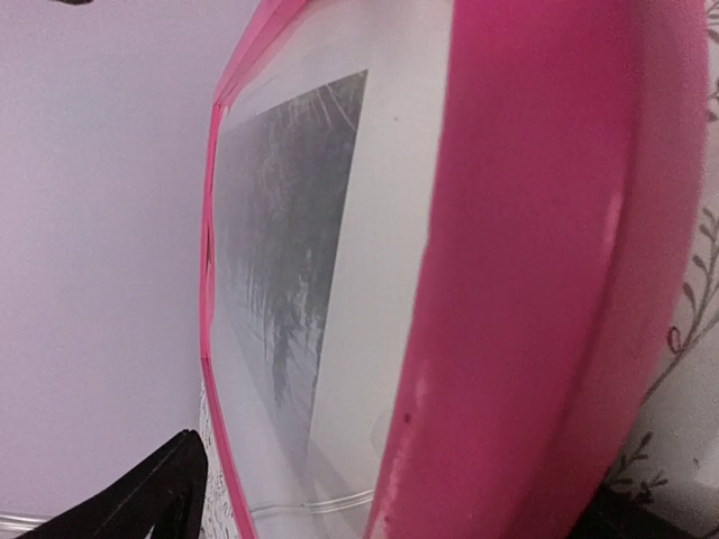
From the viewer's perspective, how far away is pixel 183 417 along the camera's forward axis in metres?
0.58

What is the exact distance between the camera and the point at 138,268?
1.603ft

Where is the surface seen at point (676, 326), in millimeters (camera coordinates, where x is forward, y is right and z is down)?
(63, 71, 14)

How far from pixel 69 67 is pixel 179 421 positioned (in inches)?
22.93

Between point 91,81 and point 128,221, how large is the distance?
20.4 cm

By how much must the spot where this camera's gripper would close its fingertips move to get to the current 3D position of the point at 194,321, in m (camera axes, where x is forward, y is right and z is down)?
(0.455, -0.248, 0.037)

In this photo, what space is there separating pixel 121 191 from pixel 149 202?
4.4 cm

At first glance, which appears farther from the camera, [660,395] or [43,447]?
[43,447]

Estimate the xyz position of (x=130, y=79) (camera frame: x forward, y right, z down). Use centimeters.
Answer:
(41.0, -30.1, -24.7)

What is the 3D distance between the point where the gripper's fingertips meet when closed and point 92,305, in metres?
0.54

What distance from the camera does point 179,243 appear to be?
0.51 meters

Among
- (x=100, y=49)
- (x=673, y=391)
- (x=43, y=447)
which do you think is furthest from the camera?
(x=43, y=447)

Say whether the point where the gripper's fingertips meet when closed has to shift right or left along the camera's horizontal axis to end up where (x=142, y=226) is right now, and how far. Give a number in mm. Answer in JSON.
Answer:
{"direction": "left", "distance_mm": 298}

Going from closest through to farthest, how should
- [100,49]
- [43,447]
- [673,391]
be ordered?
1. [673,391]
2. [100,49]
3. [43,447]

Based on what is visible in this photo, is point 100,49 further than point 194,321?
No

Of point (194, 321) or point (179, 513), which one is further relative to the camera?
point (194, 321)

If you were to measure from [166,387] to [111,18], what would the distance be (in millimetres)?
566

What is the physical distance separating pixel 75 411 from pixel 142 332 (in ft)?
0.66

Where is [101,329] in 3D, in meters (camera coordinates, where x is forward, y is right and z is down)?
(0.481, -0.381, 0.098)

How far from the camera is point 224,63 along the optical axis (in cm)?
46.2

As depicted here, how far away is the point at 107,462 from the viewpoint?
1.742ft

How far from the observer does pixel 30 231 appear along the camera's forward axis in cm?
39.7

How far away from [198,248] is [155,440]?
36.3 cm

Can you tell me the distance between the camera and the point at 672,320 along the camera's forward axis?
2.54 inches

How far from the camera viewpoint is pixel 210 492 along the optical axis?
49.8cm

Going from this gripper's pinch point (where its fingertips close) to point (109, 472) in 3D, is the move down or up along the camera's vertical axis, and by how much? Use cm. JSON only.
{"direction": "down", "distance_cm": 33.5}

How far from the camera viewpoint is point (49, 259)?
0.42 metres
